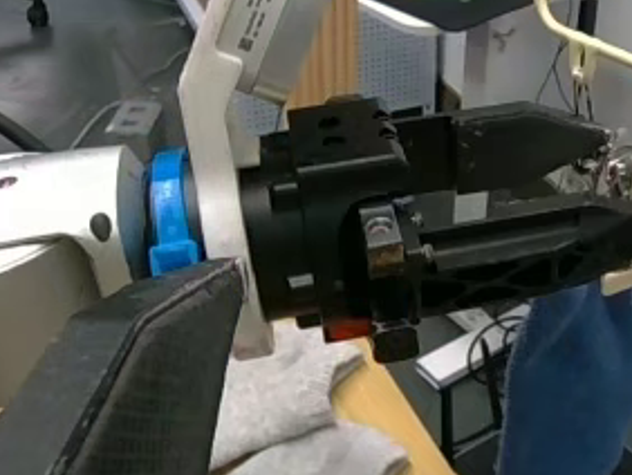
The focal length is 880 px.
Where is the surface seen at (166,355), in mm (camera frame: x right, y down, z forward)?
(-13, 11, 86)

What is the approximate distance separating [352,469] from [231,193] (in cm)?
23.4

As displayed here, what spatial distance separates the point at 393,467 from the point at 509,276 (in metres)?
0.218

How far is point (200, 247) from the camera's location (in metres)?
0.221

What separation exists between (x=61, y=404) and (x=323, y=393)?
15.01 inches

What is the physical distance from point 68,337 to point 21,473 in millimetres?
17

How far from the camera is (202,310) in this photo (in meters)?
0.096

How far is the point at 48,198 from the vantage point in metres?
0.220

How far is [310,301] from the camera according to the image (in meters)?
0.226

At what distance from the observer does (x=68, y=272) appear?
0.709 ft

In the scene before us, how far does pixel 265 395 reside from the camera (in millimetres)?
457

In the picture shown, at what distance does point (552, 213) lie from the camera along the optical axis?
224 mm

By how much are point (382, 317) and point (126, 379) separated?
0.496ft

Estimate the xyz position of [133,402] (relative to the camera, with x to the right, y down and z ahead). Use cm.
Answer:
(-1.5, 1.4, 7.8)

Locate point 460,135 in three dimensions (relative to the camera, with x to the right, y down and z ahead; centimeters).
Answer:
(4.1, -2.9, 24.6)

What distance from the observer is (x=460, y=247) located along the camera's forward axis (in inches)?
8.73

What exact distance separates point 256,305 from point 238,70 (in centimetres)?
5.8

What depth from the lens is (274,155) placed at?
0.227 meters
